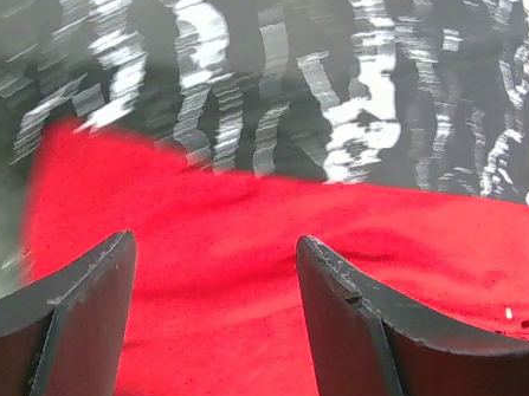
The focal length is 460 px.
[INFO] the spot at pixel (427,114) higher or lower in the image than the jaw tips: higher
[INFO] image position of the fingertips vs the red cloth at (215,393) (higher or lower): higher
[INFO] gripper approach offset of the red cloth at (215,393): 0.6 cm
